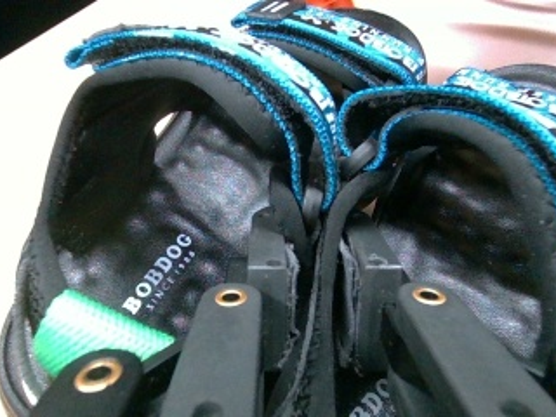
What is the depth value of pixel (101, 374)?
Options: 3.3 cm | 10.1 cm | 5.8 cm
5.8 cm
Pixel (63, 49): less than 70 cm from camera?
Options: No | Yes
Yes
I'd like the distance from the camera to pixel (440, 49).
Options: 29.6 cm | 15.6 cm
29.6 cm
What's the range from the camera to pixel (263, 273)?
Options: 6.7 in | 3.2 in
3.2 in
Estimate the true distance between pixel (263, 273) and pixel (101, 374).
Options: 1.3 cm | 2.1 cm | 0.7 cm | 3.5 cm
3.5 cm
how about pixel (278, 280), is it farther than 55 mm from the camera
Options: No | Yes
Yes
